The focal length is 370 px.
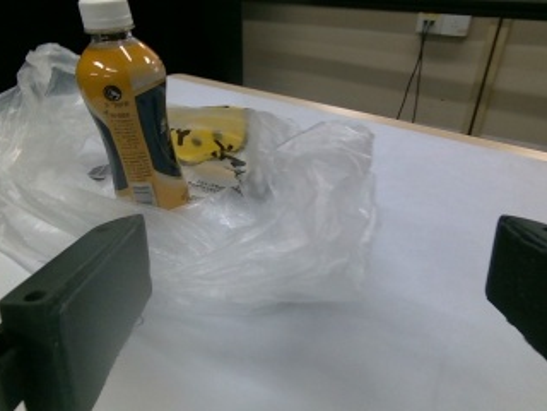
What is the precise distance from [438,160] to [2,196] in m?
0.414

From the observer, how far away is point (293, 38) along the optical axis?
162.5 centimetres

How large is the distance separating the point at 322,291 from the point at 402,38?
4.679 feet

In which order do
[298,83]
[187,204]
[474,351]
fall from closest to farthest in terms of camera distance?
[474,351] → [187,204] → [298,83]

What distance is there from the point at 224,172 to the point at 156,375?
7.56 inches

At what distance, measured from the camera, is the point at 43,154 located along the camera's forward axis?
366 millimetres

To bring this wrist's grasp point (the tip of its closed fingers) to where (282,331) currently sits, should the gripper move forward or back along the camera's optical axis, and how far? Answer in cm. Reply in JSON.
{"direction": "forward", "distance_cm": 10.7}

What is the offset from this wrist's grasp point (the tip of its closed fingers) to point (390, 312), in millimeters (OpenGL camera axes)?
(60, -59, -115)

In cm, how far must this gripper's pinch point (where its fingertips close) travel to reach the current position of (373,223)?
20.2

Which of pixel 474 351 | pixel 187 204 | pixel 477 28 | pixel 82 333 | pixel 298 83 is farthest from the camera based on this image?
pixel 298 83

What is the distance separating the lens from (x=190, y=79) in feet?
2.211

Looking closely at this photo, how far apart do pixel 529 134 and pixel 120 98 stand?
1.514 meters

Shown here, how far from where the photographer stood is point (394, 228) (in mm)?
295

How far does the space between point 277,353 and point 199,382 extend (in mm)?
44

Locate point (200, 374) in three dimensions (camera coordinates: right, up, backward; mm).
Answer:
(-39, -90, -199)

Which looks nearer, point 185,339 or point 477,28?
point 185,339

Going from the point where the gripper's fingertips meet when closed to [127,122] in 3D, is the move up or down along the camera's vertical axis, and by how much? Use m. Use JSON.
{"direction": "up", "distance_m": 0.063}

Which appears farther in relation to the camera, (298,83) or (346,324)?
(298,83)

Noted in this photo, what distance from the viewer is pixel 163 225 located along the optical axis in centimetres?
28.9

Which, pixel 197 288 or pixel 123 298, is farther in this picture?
pixel 197 288

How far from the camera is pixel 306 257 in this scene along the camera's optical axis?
0.850 feet

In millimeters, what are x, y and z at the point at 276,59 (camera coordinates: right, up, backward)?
(13, 677, -1718)

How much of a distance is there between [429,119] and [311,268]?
144.1 centimetres

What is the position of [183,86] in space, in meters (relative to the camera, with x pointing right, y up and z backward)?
(-0.150, 0.199, -0.626)

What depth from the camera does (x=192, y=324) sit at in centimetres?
22.7

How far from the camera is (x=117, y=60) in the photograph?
235 mm

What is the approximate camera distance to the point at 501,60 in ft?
4.167
